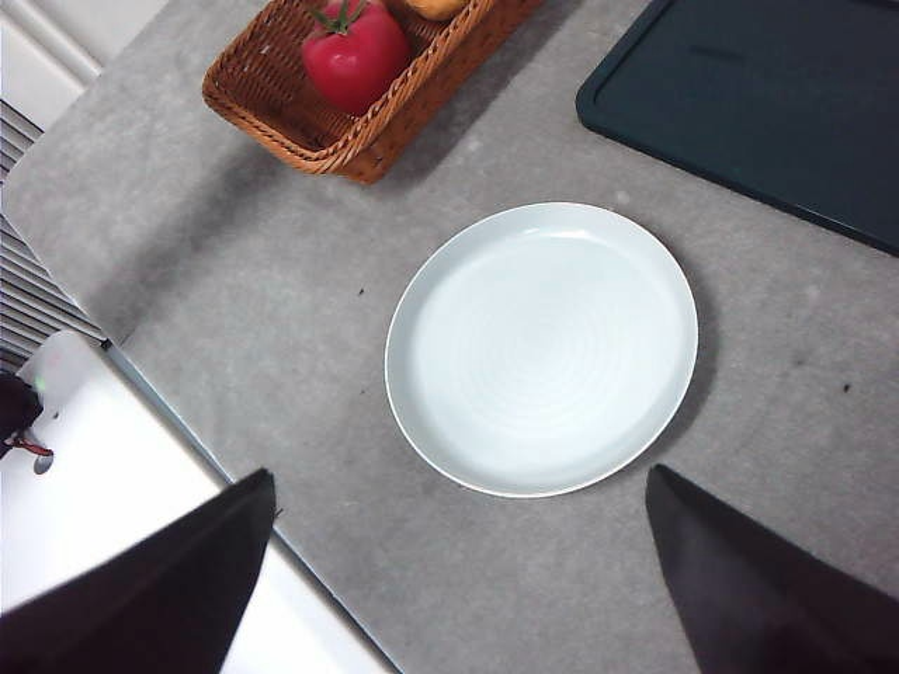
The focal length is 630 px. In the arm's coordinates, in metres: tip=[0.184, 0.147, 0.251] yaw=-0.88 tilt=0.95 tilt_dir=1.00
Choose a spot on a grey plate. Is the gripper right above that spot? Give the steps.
Grey plate: pixel (541, 353)
Spot straight below the gripper: (637, 613)
Gap right in the image ≈ -0.036 m
Gap up in the image ≈ 0.143 m
Image right, in the arm's axes = (cos(yaw), sin(yaw)) = (cos(-0.88), sin(-0.88)) = (0.637, -0.771)
Image up, in the arm's axes = (-sin(yaw), cos(yaw)) = (0.771, 0.637)
Move = gap right × image right + gap up × image up = -0.036 × (0.637, -0.771) + 0.143 × (0.771, 0.637) = (0.087, 0.119) m
Goal = tip + move = (0.184, 0.147) + (0.087, 0.119) = (0.271, 0.266) m
Length of the move = √(0.087² + 0.119²) = 0.147 m
Lined up (within 0.02 m)? 0.147 ≥ 0.02, so no
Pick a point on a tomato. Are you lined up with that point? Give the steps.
Tomato: pixel (354, 55)
Spot straight below the gripper: (637, 613)
Gap right in the image ≈ -0.142 m
Gap up in the image ≈ 0.365 m
Image right, in the arm's axes = (cos(yaw), sin(yaw)) = (cos(-0.88), sin(-0.88)) = (0.637, -0.771)
Image up, in the arm's axes = (-sin(yaw), cos(yaw)) = (0.771, 0.637)
Move = gap right × image right + gap up × image up = -0.142 × (0.637, -0.771) + 0.365 × (0.771, 0.637) = (0.191, 0.342) m
Goal = tip + move = (0.184, 0.147) + (0.191, 0.342) = (0.375, 0.489) m
Length of the move = √(0.191² + 0.342²) = 0.392 m
Lined up (within 0.02 m)? 0.392 ≥ 0.02, so no
